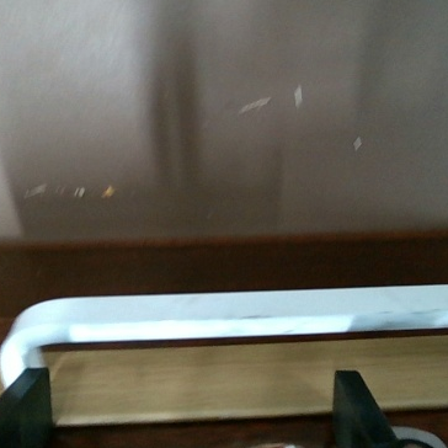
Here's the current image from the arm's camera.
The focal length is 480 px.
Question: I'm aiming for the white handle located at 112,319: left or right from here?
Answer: Left

